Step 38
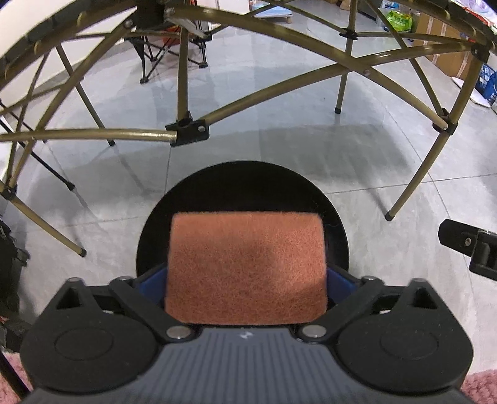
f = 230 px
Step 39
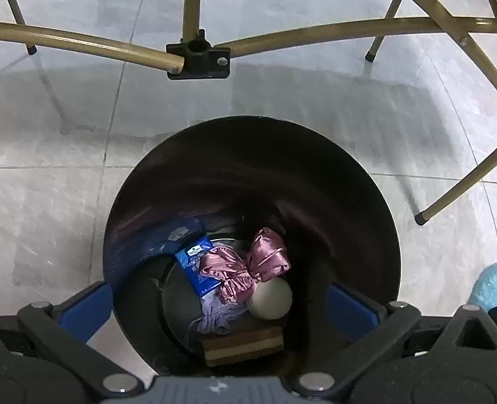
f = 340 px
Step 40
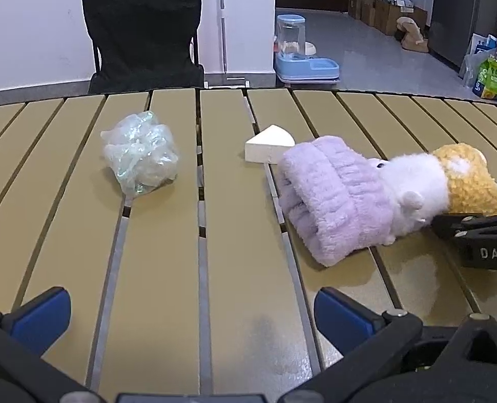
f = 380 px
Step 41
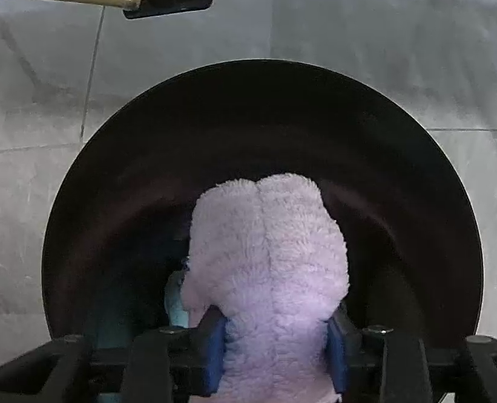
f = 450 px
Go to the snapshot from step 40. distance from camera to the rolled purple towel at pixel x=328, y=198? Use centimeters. 23.2 cm
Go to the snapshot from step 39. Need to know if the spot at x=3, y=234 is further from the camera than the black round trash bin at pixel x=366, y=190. yes
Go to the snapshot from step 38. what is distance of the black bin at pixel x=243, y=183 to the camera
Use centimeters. 30.2 cm
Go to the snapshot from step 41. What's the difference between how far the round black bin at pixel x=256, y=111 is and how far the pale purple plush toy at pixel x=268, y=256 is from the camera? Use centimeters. 13.3 cm
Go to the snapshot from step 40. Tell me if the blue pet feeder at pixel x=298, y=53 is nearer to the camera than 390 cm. yes
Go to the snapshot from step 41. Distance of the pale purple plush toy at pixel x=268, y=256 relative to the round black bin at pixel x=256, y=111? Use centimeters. 15.1 cm
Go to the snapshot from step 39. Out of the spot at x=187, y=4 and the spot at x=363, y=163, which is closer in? the spot at x=187, y=4
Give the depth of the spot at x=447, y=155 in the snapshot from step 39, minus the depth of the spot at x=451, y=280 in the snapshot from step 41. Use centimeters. 44.1 cm
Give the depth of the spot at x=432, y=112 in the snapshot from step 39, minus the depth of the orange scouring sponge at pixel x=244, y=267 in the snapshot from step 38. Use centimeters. 58.4 cm
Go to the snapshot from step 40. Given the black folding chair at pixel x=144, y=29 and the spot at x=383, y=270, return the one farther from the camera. the black folding chair at pixel x=144, y=29
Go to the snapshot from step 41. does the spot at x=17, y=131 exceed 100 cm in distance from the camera no
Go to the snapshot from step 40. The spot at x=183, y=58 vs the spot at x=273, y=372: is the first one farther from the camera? yes
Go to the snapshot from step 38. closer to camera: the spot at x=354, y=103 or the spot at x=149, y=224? the spot at x=149, y=224
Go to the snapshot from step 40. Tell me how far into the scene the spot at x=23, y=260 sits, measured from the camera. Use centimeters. 23.3 cm
